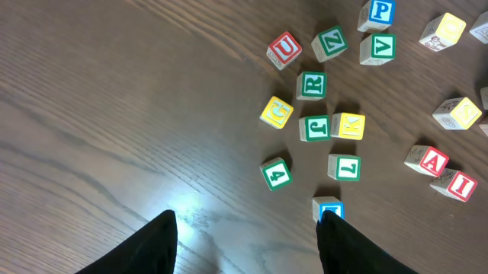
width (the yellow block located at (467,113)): 0.03 metres
